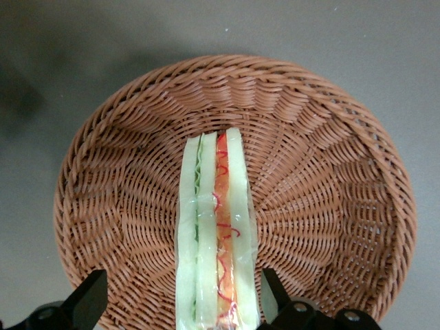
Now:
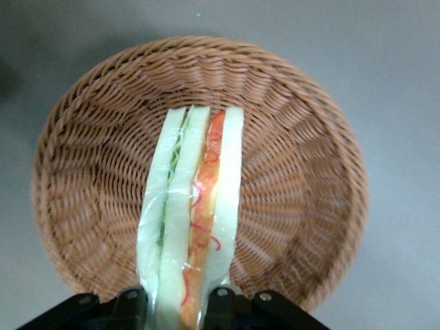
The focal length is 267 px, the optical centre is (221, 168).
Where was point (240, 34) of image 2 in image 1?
[271, 49]
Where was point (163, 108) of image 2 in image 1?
[188, 128]
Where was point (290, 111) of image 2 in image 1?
[327, 132]
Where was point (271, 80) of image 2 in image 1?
[308, 100]
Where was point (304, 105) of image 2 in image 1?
[345, 127]
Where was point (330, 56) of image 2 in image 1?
[368, 70]
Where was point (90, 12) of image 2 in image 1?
[114, 29]
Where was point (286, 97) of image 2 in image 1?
[323, 118]
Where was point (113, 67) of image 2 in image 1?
[139, 89]
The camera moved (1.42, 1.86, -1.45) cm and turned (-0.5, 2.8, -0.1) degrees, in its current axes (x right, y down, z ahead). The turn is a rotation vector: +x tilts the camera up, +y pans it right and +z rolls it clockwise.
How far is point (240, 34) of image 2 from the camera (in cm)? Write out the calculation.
Same point in image 1: (271, 49)
Lens distortion: small
Corrected for the turn = (271, 49) rotated by (0.5, -2.8, 0.1) degrees = (258, 47)
Shift in x = 258 - 240 = 18 px
Pixels from centre = 258 - 221 = 37 px
Depth = (focal length · move right - pixels from centre · move ahead) / shift = (267 · 1.42 - 37 · (-1.45)) / 18 = (379.14 - (-53.65)) / 18 = 432.79 / 18 = 24.0 cm
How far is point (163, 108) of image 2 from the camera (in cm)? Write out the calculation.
Same point in image 1: (188, 128)
Lens distortion: small
Corrected for the turn = (188, 128) rotated by (0.5, -2.8, 0.1) degrees = (175, 125)
Shift in y = 125 - 108 = 17 px
Pixels from centre = 125 - 168 = -43 px
Depth = (focal length · move down - pixels from centre · move ahead) / shift = (267 · 1.86 - (-43) · (-1.45)) / 17 = (496.62 - 62.35) / 17 = 434.27 / 17 = 25.5 cm
